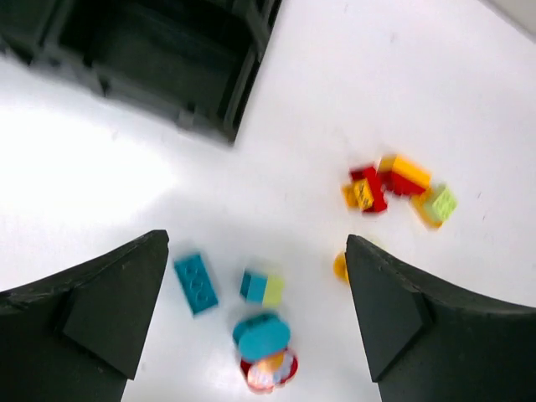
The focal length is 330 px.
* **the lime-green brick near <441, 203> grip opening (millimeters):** 36
